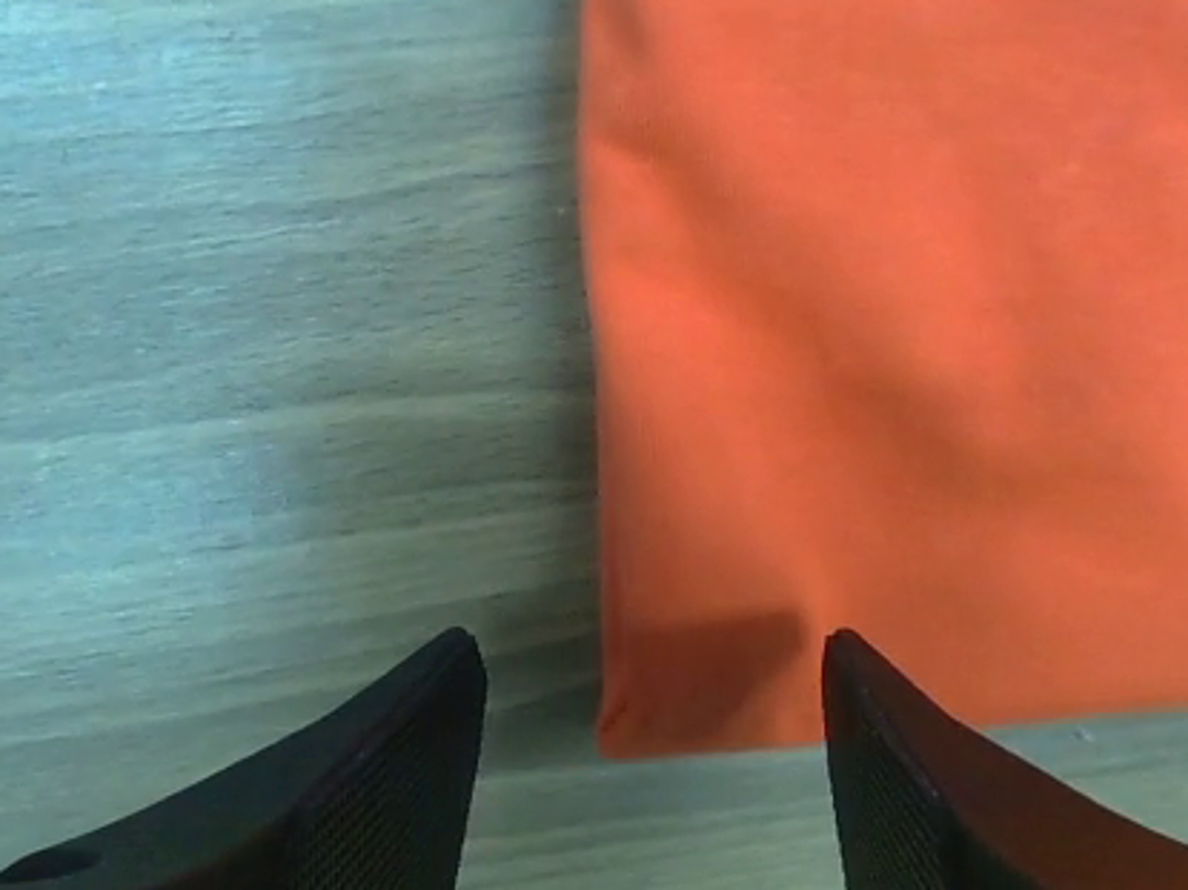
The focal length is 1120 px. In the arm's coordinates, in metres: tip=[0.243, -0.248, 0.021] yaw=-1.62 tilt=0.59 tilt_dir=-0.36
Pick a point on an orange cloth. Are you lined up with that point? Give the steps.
Orange cloth: pixel (1094, 198)
Spot straight below the gripper: (642, 630)
Error right in the picture ≈ 0.059 m
Error up in the picture ≈ 0.056 m
Picture right, in the arm's axes = (cos(yaw), sin(yaw)) = (cos(-1.62), sin(-1.62)) = (-0.049, -0.999)
Picture up, in the arm's axes = (-sin(yaw), cos(yaw)) = (0.999, -0.049)
Move = error right × picture right + error up × picture up = 0.059 × (-0.049, -0.999) + 0.056 × (0.999, -0.049) = (0.053, -0.062) m
New position = tip + move = (0.243, -0.248) + (0.053, -0.062) = (0.296, -0.310) m
Distance to move = √(0.053² + (-0.062)²) = 0.082 m
Lined up (within 0.02 m)? 0.082 ≥ 0.02, so no
